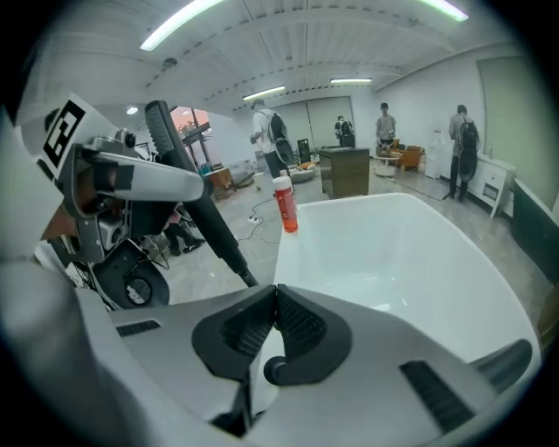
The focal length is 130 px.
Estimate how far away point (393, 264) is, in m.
0.658
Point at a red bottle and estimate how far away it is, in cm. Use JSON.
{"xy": [282, 183], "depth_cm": 43.5}
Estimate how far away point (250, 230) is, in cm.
174.8
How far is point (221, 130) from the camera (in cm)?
473.8
